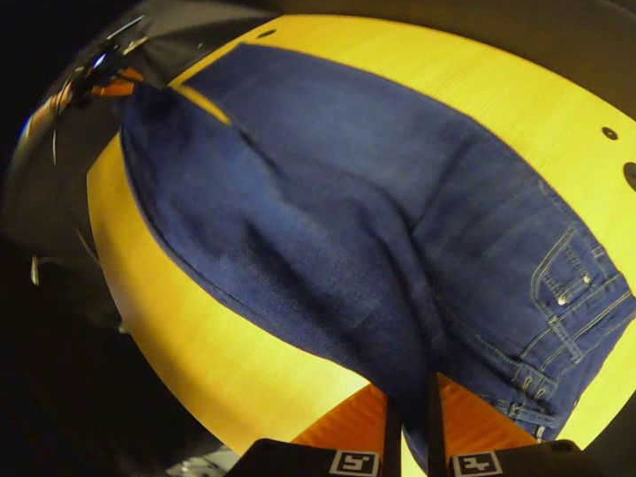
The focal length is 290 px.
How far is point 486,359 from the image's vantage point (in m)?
0.170

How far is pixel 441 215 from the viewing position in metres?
0.229

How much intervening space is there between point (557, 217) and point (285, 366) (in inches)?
11.98

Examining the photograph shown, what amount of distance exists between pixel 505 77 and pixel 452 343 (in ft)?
1.260

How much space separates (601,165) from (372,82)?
1.012 feet

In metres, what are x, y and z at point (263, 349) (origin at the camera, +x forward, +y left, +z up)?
(0.260, 0.061, -0.120)

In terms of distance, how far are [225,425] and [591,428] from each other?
0.396 m

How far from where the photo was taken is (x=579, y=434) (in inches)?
4.56

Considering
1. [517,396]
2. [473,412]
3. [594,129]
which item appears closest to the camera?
[473,412]

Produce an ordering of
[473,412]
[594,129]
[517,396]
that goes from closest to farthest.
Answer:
1. [473,412]
2. [517,396]
3. [594,129]

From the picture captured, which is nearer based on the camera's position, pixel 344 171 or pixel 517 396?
pixel 517 396

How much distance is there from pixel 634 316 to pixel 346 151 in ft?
1.161

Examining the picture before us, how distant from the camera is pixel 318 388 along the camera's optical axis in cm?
22.9

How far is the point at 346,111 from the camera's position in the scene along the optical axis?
11.83 inches

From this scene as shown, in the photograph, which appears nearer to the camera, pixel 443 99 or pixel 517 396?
pixel 517 396

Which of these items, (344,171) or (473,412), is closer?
(473,412)

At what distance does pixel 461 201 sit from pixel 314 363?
21.5 cm

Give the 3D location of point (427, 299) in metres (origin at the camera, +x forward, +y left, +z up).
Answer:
(0.196, -0.081, -0.052)

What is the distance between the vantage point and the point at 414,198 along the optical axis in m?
0.240

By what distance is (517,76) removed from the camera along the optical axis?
0.852 ft

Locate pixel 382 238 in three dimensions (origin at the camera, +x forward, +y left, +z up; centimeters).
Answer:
(21.7, -5.0, 0.0)

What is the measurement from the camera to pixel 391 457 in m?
0.062

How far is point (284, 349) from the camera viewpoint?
0.253 metres
